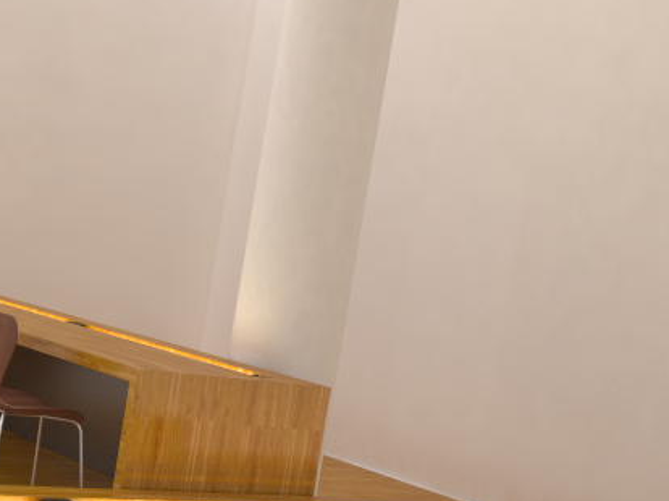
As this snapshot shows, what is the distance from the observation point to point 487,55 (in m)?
7.21

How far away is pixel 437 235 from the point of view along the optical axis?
7.32 meters

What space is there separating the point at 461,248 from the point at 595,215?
35.0 inches

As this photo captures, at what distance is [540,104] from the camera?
686 centimetres

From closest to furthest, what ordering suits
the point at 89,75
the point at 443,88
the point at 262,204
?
the point at 262,204 → the point at 443,88 → the point at 89,75

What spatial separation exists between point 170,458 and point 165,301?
13.8 feet

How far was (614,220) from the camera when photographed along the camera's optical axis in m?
6.38

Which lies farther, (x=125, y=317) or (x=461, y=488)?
(x=125, y=317)

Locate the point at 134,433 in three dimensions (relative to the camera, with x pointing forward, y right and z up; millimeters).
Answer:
(4503, -624, -576)

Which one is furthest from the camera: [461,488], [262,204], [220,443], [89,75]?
[89,75]

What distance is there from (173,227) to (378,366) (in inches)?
73.0

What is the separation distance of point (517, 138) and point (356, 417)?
5.79 ft

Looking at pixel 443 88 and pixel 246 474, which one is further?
pixel 443 88

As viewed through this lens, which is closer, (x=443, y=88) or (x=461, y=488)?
(x=461, y=488)

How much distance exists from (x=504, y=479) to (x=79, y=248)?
3038 millimetres

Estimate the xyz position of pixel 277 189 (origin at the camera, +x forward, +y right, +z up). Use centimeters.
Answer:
(543, -21, 22)

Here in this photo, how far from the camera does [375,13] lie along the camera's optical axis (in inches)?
215

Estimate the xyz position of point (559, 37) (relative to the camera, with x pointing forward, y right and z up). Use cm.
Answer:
(682, 107, 100)

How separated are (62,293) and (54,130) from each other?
93 centimetres

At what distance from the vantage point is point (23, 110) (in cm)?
811

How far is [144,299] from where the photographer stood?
8.66 m

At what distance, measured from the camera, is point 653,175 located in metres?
6.24

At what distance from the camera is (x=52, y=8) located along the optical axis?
8.16 meters
